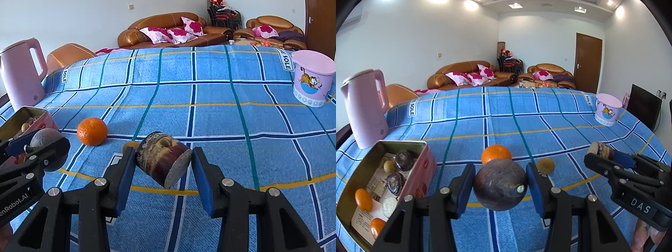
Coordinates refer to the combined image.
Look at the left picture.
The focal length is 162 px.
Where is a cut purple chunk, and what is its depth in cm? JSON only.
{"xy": [160, 159], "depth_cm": 10.0}
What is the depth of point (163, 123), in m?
0.25
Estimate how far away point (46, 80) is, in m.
0.48
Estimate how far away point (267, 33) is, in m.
2.34
